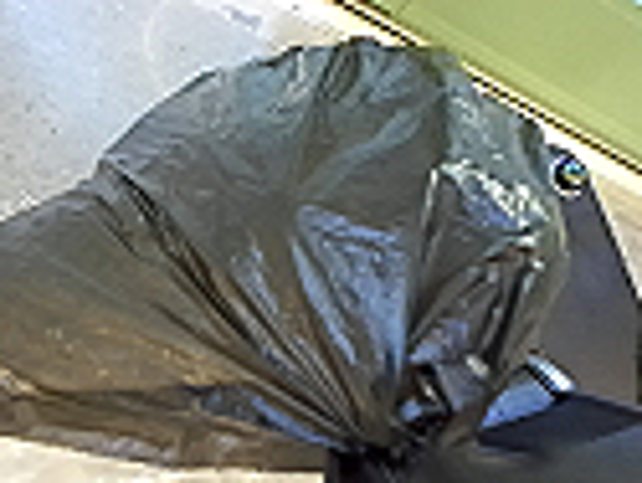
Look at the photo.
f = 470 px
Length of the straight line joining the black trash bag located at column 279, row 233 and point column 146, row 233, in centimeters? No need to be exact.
5 centimeters
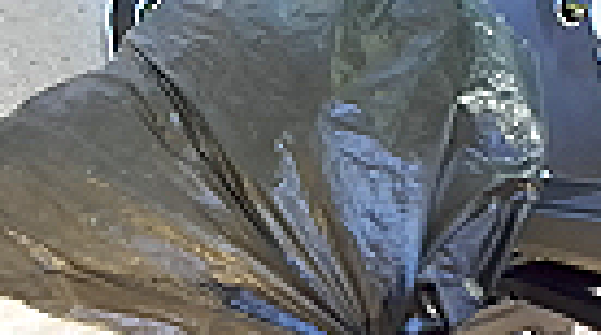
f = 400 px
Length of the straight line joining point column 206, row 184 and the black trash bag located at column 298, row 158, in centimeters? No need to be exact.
4 centimeters
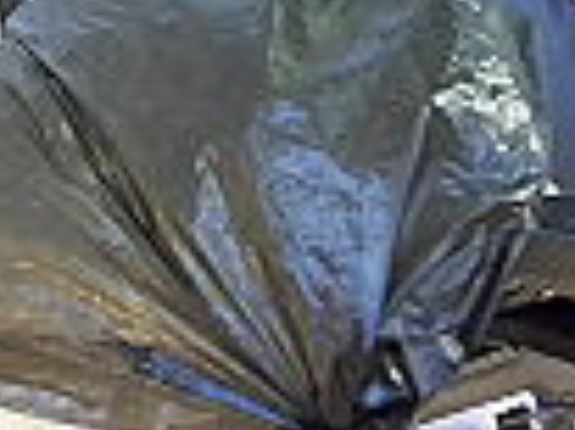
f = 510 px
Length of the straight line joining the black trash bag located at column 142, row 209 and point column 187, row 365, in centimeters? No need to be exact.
4 centimeters
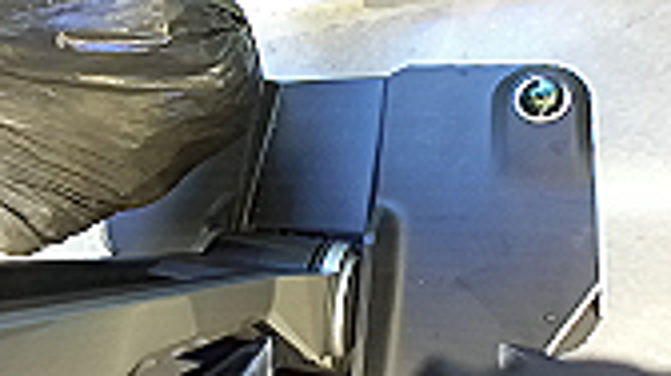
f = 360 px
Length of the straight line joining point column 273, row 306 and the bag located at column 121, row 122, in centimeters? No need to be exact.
19 centimeters
